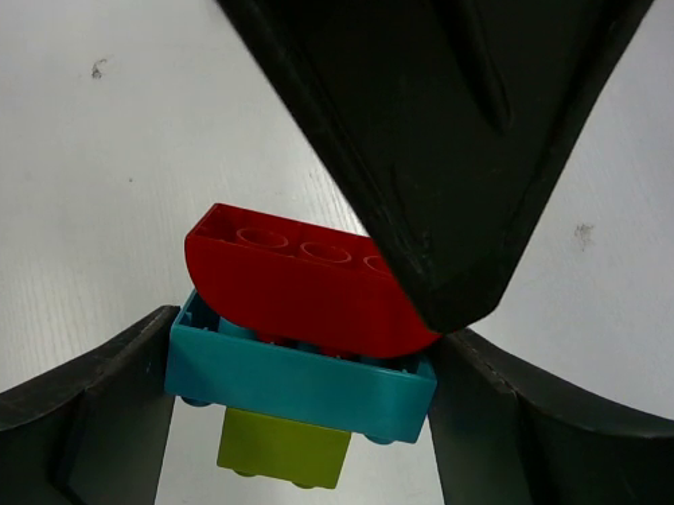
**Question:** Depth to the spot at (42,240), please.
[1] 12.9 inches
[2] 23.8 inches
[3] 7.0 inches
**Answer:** 1

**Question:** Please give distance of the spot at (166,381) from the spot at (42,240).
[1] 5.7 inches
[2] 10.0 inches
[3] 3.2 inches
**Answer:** 2

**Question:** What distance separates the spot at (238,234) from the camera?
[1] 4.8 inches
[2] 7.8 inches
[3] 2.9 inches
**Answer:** 1

